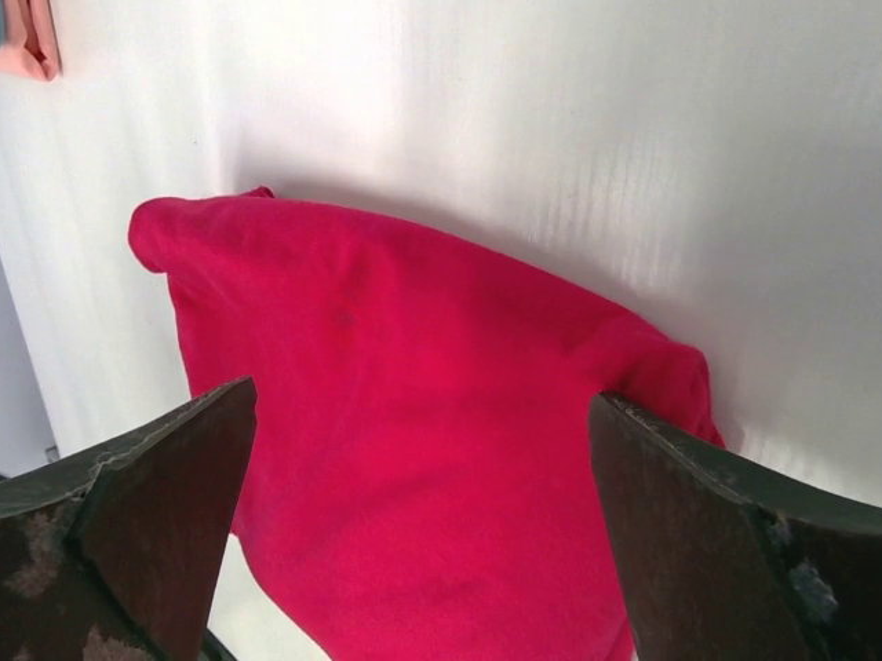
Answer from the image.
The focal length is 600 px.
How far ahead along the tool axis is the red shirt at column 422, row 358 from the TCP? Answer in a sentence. The approach-axis offset between the TCP and the red shirt at column 422, row 358 is 26 millimeters.
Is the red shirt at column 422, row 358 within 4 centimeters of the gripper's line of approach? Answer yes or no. yes
